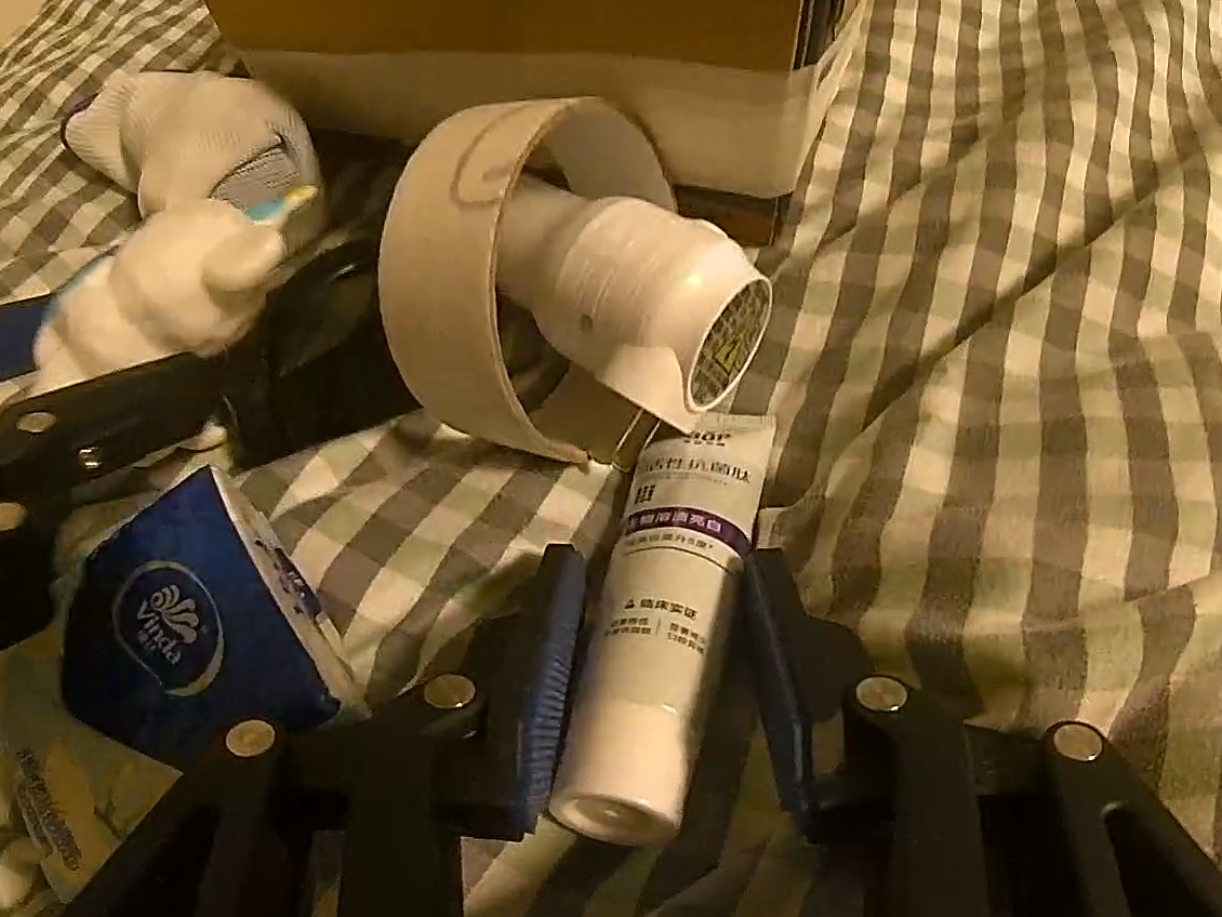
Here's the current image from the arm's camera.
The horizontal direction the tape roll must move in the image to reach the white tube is right.
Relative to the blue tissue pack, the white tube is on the right in the image.
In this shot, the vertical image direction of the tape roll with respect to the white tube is up.
